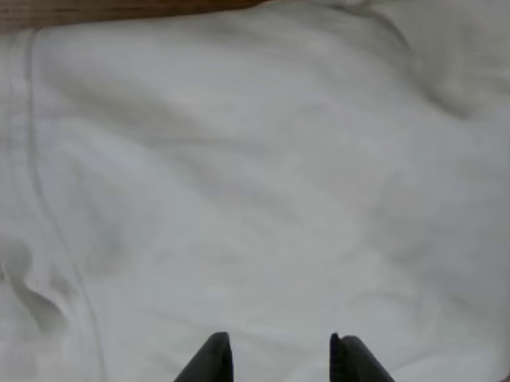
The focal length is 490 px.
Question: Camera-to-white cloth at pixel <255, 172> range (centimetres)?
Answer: 19.1 cm.

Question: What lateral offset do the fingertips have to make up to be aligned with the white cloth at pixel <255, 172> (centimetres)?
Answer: Left by 1.5 cm.

